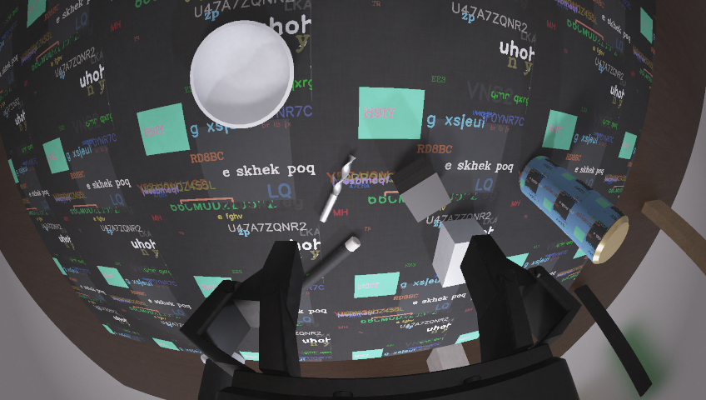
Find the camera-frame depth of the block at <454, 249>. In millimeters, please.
Approximately 247 mm.
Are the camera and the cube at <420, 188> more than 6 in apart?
Yep.
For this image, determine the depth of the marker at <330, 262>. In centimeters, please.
Approximately 27.5 cm.
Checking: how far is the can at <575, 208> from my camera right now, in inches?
Approximately 6.8 in.
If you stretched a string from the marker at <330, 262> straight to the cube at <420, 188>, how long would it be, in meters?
Approximately 0.129 m.
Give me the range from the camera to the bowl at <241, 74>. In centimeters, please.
Approximately 17.7 cm.
